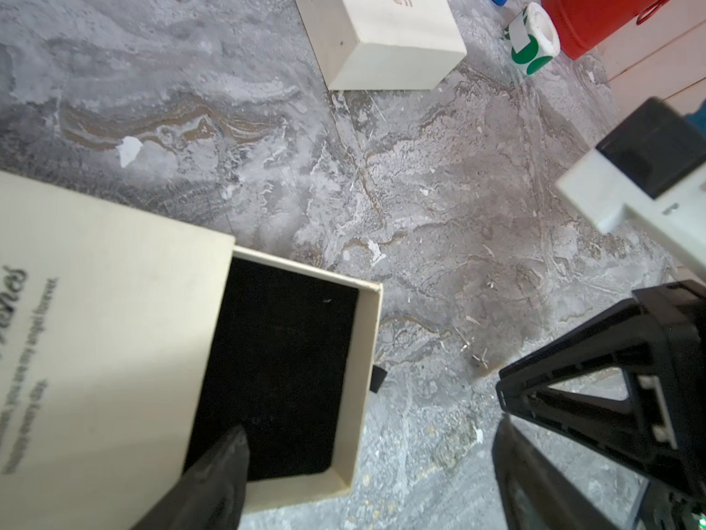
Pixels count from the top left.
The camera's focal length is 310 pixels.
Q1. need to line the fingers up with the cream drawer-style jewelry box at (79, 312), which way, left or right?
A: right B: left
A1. B

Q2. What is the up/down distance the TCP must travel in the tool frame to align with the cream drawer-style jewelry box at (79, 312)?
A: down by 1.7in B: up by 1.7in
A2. B

